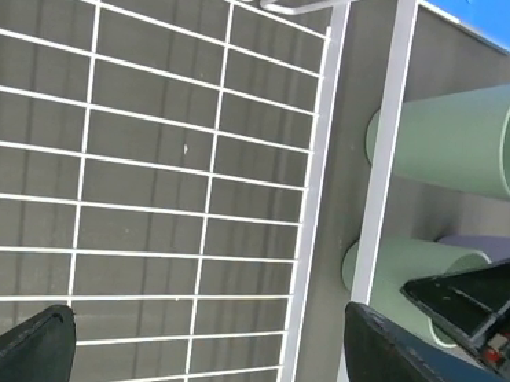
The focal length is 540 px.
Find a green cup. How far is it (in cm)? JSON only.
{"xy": [488, 143], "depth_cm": 36.9}
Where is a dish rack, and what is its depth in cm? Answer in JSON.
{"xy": [51, 257], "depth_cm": 33.2}
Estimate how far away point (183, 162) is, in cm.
37.2
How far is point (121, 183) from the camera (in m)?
0.349
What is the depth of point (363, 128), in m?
0.465
